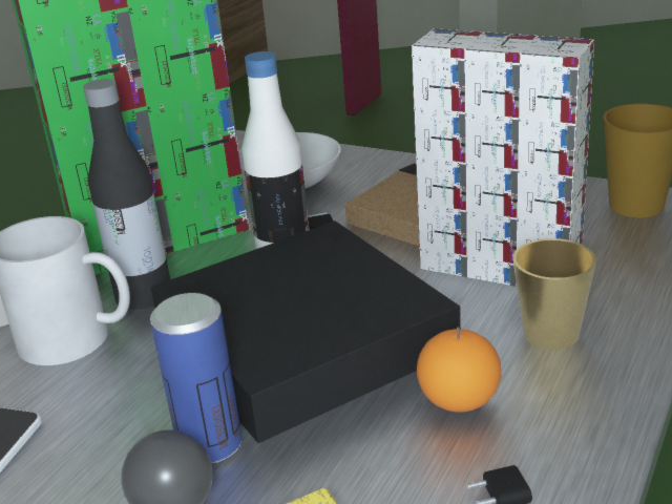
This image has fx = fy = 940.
The can located at (197, 372) lies at roughly seventy centimetres from the camera.
The box located at (499, 146) lies at roughly eighty-eight centimetres from the camera.
The cup located at (550, 297) lies at roughly eighty-one centimetres from the camera.
The bottle located at (123, 198) lies at roughly ninety centimetres from the camera.
The spot at pixel (284, 226) lies at roughly ninety-seven centimetres from the camera.
